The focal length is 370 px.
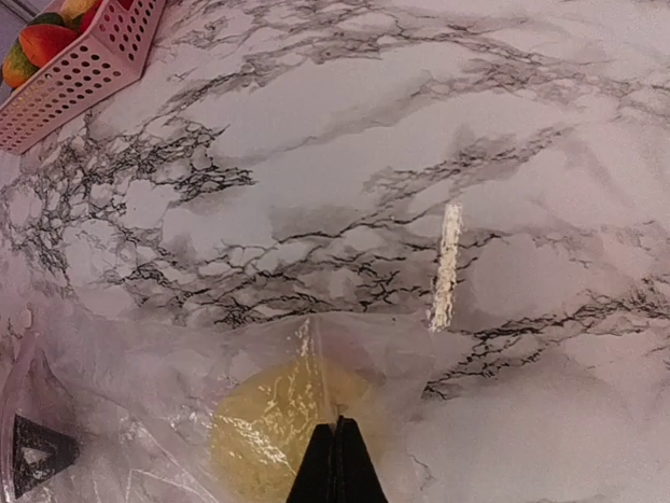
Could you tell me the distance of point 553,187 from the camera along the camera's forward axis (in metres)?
0.176

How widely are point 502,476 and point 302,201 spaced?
0.617 feet

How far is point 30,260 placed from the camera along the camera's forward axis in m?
0.304

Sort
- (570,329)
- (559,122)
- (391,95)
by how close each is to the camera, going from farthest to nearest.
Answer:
(391,95) → (559,122) → (570,329)

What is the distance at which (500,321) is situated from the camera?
170 millimetres

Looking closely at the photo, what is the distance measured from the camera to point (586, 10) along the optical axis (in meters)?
0.193

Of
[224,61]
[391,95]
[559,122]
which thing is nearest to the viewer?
[559,122]

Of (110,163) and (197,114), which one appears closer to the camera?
(197,114)

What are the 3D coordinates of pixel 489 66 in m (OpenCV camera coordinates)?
(0.100, -0.119, 0.205)

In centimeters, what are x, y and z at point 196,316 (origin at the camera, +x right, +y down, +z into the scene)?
(-8.7, 4.1, 22.1)

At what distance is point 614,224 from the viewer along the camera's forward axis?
0.161 metres

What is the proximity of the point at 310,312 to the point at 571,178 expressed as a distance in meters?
0.163

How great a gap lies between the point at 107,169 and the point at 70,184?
6.3cm

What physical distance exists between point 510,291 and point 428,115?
11.2 centimetres

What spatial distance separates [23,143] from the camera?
353 millimetres

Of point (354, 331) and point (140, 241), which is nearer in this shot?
point (354, 331)

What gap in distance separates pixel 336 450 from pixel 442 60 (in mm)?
231

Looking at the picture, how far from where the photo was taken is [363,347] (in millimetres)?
185

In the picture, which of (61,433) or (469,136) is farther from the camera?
(61,433)

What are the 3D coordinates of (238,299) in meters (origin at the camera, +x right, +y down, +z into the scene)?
(-0.057, 0.029, 0.215)

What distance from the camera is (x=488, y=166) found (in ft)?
0.624

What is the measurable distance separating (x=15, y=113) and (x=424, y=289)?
18.25 inches

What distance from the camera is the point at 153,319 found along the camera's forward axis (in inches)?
9.08
